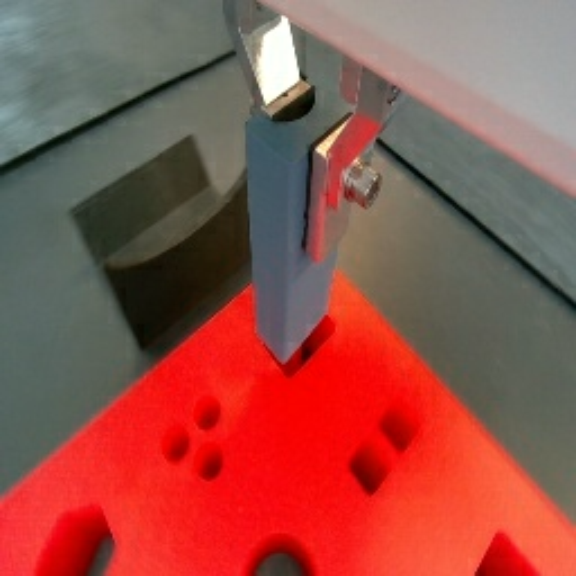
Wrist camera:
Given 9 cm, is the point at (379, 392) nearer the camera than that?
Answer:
No
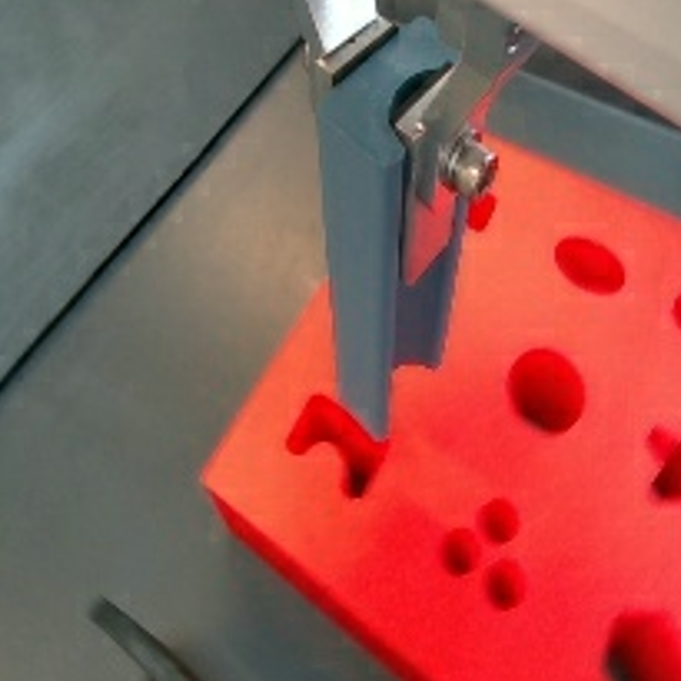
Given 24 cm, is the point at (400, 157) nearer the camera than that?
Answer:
Yes
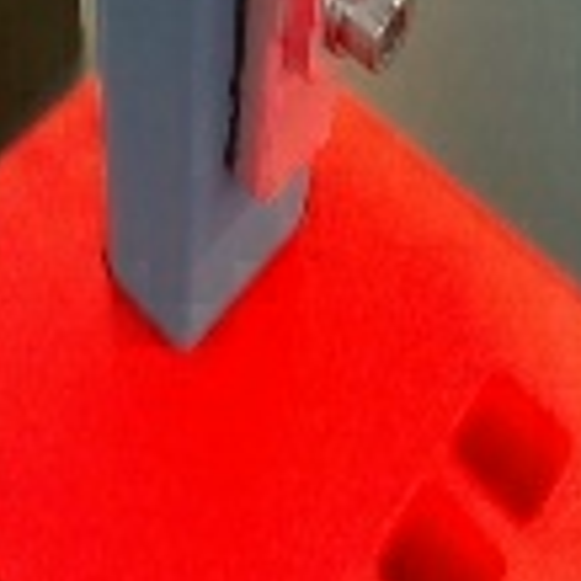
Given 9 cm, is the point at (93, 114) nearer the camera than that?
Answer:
No
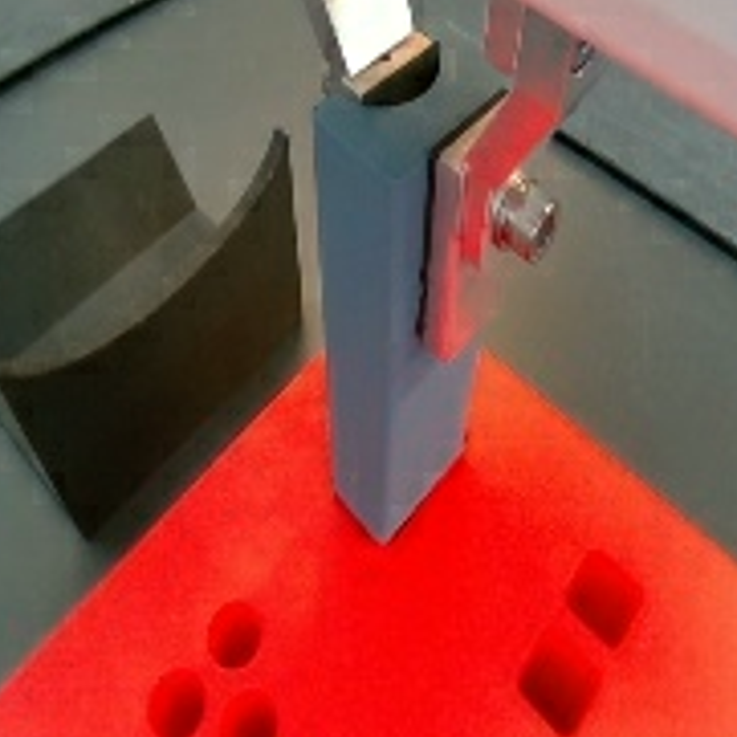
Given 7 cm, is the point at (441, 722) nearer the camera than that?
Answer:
No
